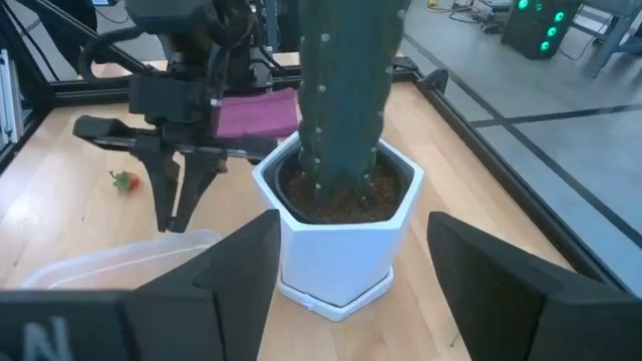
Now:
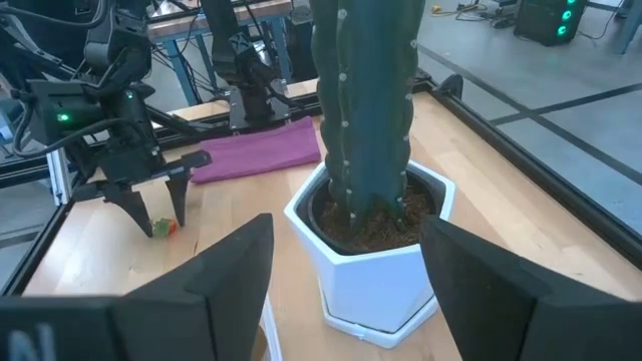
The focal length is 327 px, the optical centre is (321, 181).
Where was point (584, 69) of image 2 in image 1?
[559, 87]
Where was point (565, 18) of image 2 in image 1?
[549, 34]
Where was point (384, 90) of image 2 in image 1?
[366, 59]
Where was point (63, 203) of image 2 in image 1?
[13, 141]
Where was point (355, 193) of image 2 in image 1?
[323, 163]
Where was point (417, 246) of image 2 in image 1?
[379, 224]
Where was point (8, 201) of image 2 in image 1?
out of view
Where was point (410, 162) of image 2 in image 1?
[381, 141]
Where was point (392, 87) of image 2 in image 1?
[374, 57]
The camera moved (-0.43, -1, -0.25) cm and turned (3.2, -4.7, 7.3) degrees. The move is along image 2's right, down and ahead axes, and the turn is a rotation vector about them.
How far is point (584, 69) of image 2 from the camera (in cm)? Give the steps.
In image 1: (559, 87)
Lens distortion: small
Without the rotation = (559, 87) rotated by (-3.2, 4.7, -7.3) degrees = (584, 69)
Shift in x = 584 - 584 = 0 px, too small to triangulate
Depth by eye ≈ 238.8 cm
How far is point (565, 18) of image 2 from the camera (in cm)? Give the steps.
In image 1: (549, 34)
Lens distortion: small
Without the rotation = (549, 34) rotated by (-3.2, 4.7, -7.3) degrees = (564, 17)
Shift in x = 564 - 565 = -1 px, too small to triangulate
Depth by eye ≈ 261.0 cm
